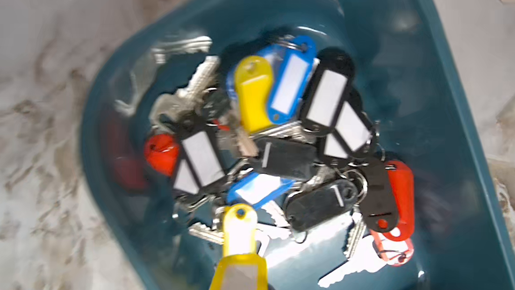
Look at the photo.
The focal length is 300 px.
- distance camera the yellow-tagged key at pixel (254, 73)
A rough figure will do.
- 17 centimeters
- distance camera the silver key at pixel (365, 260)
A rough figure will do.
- 22 centimeters
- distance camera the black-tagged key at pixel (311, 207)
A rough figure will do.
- 20 centimeters
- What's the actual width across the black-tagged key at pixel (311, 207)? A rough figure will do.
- 2 centimeters
